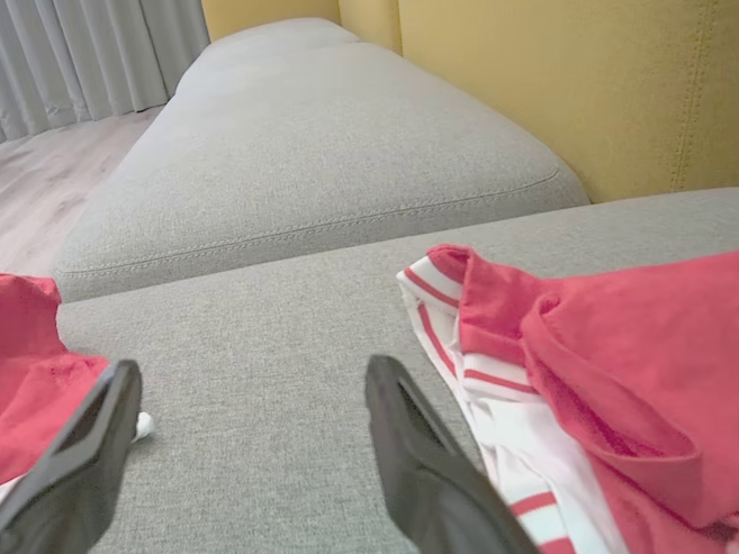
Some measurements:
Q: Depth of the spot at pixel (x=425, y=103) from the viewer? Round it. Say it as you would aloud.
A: Seventy-five centimetres.
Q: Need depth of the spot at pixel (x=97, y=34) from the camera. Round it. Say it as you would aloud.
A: Three hundred eleven centimetres.
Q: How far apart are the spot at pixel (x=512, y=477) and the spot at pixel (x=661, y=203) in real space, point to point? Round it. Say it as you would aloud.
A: Thirty centimetres.
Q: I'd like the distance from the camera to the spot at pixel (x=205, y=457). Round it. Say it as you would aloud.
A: Twenty centimetres.
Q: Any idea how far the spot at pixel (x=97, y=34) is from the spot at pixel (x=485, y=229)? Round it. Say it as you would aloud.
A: Three hundred forty-seven centimetres.
